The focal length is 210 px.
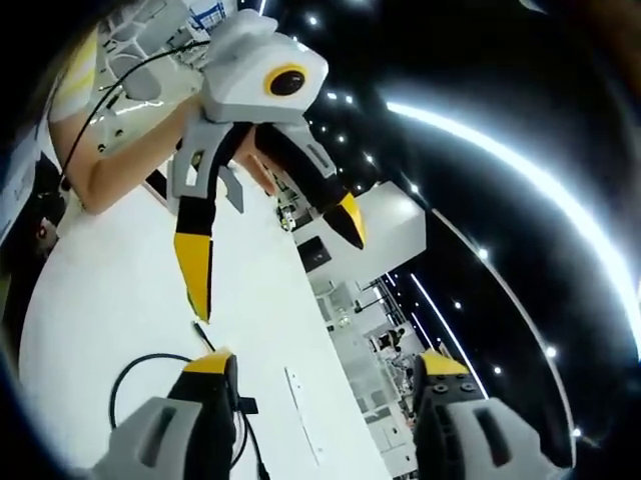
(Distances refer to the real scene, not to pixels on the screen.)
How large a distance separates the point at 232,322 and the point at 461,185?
10.520 feet

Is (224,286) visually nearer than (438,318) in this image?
Yes

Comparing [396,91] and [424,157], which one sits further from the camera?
[424,157]

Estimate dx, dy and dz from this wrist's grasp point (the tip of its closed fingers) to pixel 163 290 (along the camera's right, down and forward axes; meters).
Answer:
(-0.285, 0.008, 0.157)

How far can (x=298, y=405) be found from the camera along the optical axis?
1.527ft

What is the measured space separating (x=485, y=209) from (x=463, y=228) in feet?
2.08

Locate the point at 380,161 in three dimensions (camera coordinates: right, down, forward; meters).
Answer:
(1.201, -1.945, 4.003)

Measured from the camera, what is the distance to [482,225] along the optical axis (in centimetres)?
243.1

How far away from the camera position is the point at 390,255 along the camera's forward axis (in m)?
3.51

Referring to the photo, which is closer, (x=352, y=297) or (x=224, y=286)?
(x=224, y=286)

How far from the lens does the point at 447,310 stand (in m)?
4.27

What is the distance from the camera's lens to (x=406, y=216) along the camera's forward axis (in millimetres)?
3292

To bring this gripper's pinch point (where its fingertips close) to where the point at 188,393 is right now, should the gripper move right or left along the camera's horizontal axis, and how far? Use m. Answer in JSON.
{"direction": "left", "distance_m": 0.064}

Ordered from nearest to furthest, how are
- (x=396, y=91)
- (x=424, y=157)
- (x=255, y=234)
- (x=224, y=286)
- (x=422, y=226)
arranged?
(x=224, y=286)
(x=255, y=234)
(x=396, y=91)
(x=424, y=157)
(x=422, y=226)

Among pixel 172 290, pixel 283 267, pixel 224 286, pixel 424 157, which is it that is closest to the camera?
pixel 172 290

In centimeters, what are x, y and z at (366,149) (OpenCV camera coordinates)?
(95.5, -231.1, 417.3)

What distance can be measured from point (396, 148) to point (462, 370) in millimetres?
4016

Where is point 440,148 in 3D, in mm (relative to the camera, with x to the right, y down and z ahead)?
(1697, -1531, 2425)

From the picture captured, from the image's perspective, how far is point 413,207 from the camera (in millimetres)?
3336

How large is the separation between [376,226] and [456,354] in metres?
3.86

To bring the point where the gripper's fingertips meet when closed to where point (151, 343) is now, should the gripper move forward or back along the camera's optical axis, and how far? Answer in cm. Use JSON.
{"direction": "forward", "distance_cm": 7.9}

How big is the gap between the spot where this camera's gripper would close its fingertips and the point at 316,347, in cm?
84.4

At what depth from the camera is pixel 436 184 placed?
2.96 metres

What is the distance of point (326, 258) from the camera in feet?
10.32

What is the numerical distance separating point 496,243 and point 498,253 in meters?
0.17

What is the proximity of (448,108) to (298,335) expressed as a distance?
284.8 centimetres

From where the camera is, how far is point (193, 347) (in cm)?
28.6
